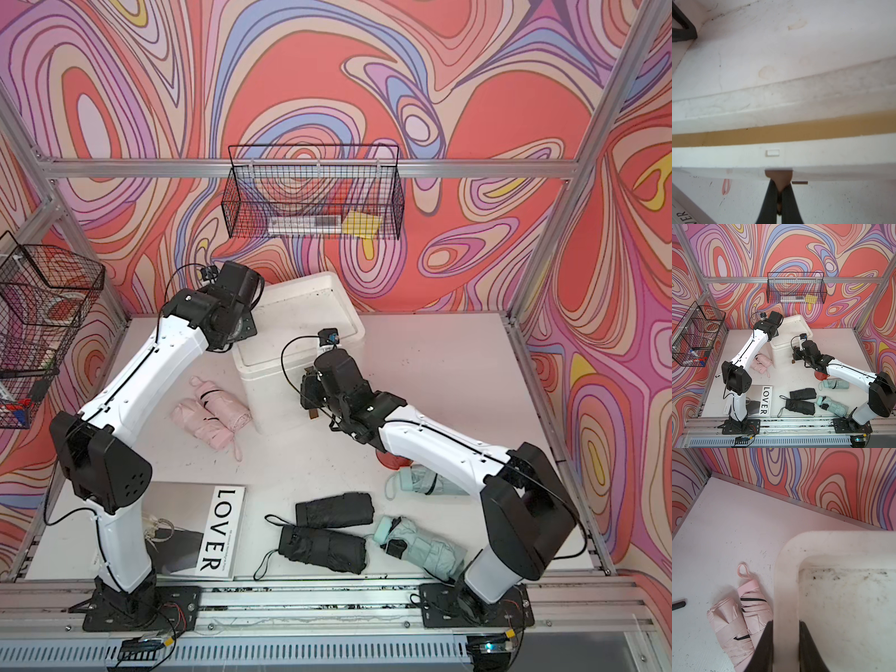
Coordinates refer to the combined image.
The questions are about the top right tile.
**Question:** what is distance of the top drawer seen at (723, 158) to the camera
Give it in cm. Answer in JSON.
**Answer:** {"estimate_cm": 8.2}

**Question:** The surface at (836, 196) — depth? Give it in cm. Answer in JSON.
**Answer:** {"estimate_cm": 24.7}

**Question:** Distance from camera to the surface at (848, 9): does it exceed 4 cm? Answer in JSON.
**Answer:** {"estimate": true}

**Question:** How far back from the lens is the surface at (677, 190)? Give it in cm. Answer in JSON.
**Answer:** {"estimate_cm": 33.2}

